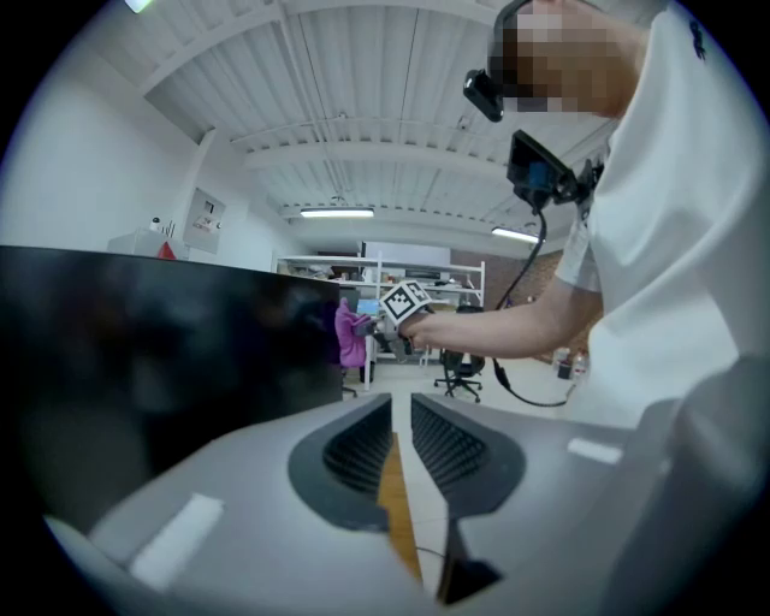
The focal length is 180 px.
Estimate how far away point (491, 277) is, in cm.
453.7
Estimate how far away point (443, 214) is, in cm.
294.3
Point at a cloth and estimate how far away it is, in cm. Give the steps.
Location: (345, 321)
Edges: (347, 367), (353, 313)
Apparent size = √((353 - 347)² + (367 - 313)²) = 54 px
Real size ≈ 13.2 cm
Depth = focal length · real size / apparent size = 180 · 13.2 / 54 = 44.0 cm
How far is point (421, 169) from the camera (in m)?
1.855
